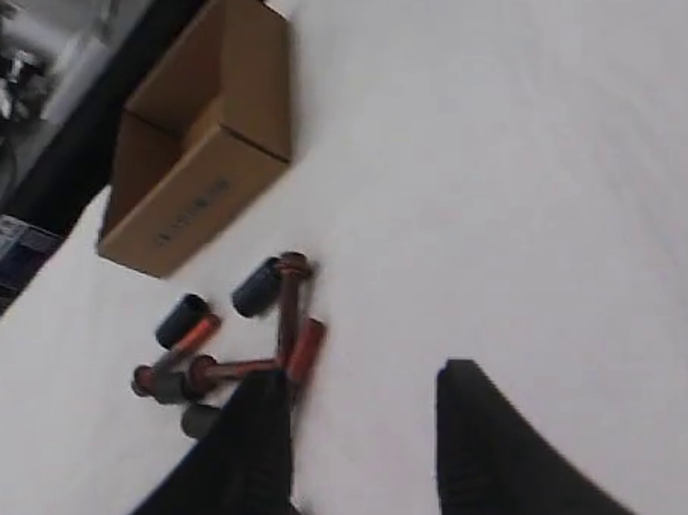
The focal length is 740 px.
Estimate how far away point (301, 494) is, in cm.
31.9
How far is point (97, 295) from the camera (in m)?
0.62
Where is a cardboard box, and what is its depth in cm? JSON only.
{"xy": [186, 121], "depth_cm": 59.5}
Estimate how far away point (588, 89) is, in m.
0.29
